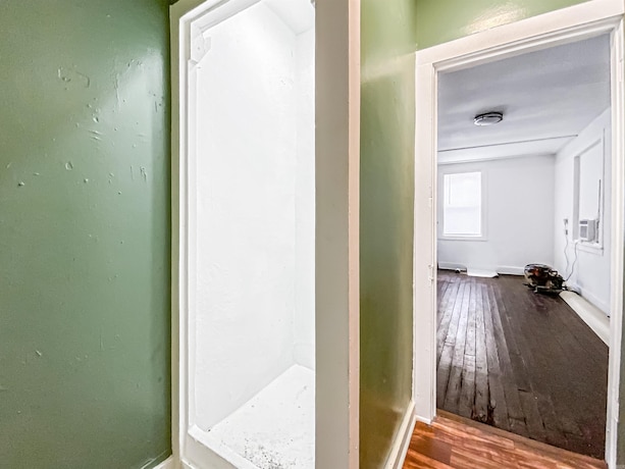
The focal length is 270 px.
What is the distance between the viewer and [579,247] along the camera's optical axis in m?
4.32

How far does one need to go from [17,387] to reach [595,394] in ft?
9.49

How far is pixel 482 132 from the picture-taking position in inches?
167

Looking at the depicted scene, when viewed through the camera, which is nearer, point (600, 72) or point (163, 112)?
point (163, 112)

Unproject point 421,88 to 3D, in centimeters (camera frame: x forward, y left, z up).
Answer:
(148, -59, 79)

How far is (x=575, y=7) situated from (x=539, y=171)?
5.81 metres

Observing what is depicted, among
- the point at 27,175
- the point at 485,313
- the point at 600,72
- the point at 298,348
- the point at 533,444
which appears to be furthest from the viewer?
the point at 485,313

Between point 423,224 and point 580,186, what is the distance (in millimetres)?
4800

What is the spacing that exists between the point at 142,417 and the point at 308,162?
1.73m

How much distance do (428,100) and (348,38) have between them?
3.14 feet

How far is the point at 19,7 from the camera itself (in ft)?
2.46

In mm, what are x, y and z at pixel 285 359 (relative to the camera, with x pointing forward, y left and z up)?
(1979, 195, -913)

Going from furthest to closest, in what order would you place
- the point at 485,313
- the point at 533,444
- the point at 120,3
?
the point at 485,313, the point at 533,444, the point at 120,3

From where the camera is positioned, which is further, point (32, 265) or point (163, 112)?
point (163, 112)

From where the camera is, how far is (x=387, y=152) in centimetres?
104

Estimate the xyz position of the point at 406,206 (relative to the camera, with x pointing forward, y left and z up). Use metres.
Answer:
(1.37, -0.47, 0.14)

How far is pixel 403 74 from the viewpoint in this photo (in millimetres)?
1250

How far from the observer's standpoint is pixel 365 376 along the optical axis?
2.79ft

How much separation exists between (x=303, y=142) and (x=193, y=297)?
1398 mm

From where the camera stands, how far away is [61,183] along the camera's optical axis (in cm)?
83

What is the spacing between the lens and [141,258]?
1.04 metres

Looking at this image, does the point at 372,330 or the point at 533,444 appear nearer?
the point at 372,330

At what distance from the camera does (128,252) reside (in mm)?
998
